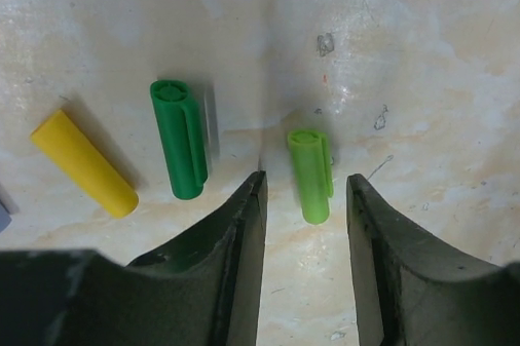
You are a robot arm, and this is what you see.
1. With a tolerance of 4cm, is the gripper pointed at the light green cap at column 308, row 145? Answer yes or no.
yes
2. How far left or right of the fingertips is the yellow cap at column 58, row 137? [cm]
left: 7.5cm
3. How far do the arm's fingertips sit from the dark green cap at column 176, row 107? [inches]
2.2in
